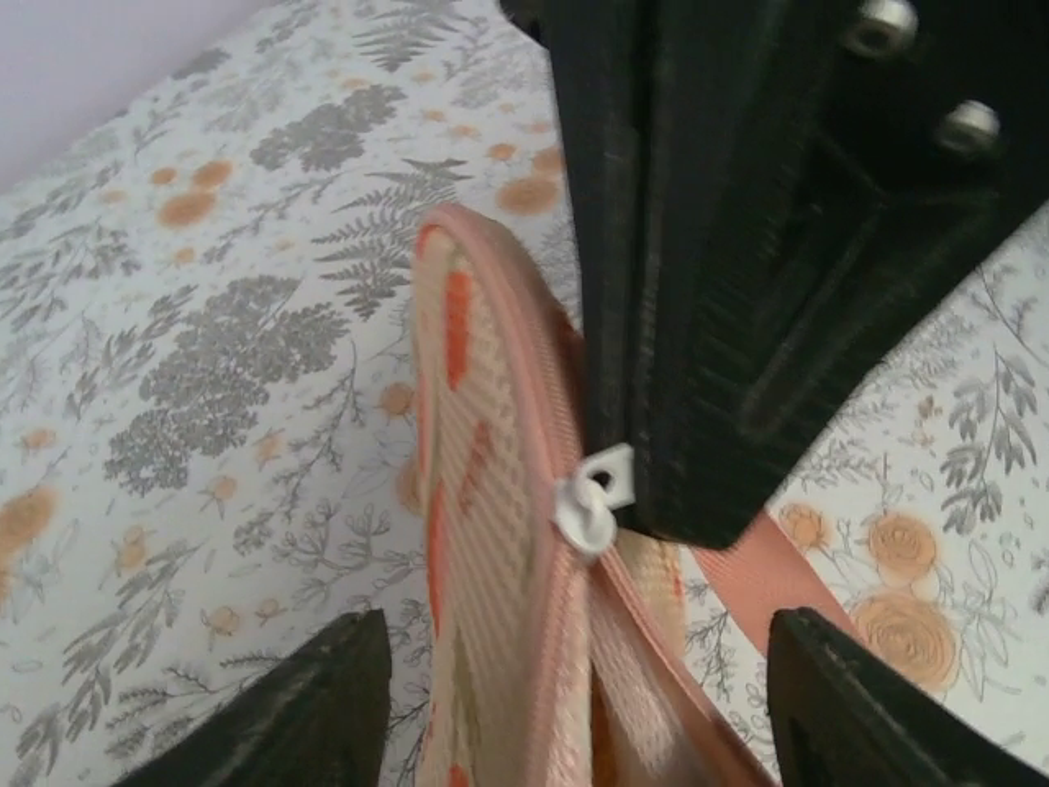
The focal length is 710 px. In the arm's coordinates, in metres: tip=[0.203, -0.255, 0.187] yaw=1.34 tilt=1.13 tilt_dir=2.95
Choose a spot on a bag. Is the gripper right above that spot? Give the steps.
Bag: at (572, 705)
Going straight down, the gripper lands at: (577, 648)
Offset right in the image ~ 0.000 m
Offset up in the image ~ -0.009 m
Image right, in the arm's axes = (cos(yaw), sin(yaw)) = (cos(1.34), sin(1.34)) = (0.229, 0.973)
Image up, in the arm's axes = (-sin(yaw), cos(yaw)) = (-0.973, 0.229)
Move = offset right * image right + offset up * image up = 0.000 * (0.229, 0.973) + (-0.009) * (-0.973, 0.229) = (0.009, -0.002) m
Goal = tip + move = (0.203, -0.255) + (0.009, -0.002) = (0.212, -0.257) m
Distance to move = sqrt(0.009**2 + (-0.002)**2) = 0.009 m
Lined up (within 0.02 m)? 0.009 < 0.02, so yes
